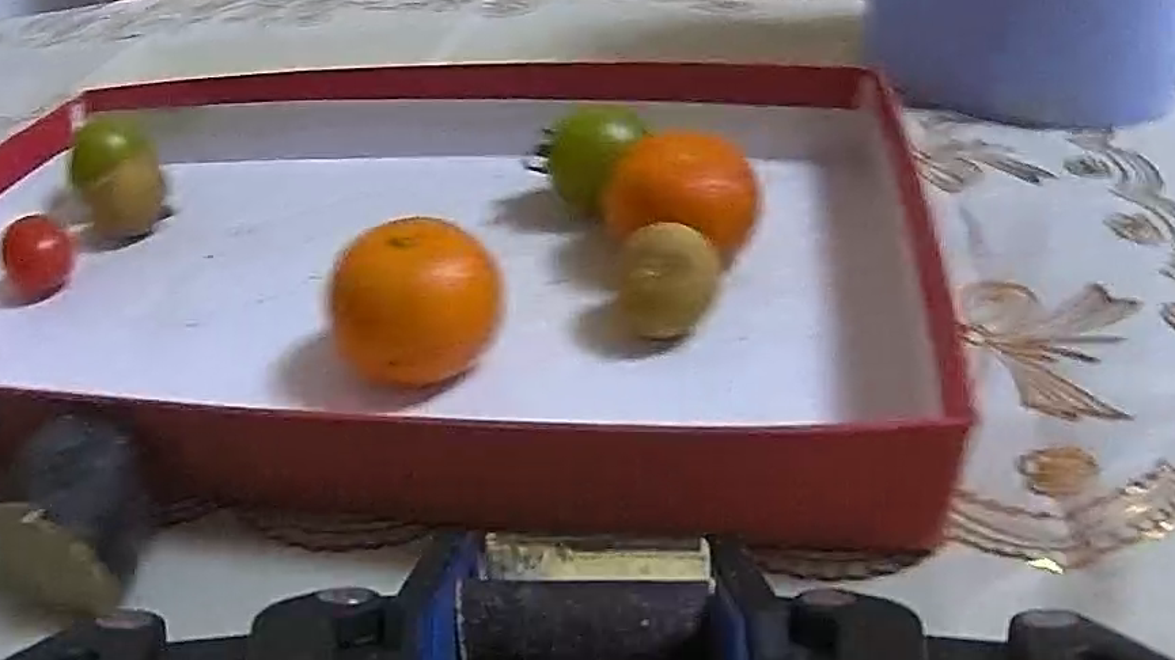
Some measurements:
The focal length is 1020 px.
the orange located at [414, 294] physical width:
0.041 m
the green tomato located at [588, 140] compared to the red tray located at [573, 440], nearer:
the red tray
3D dist the orange located at [414, 294] to the green tomato located at [588, 140]:
0.094 m
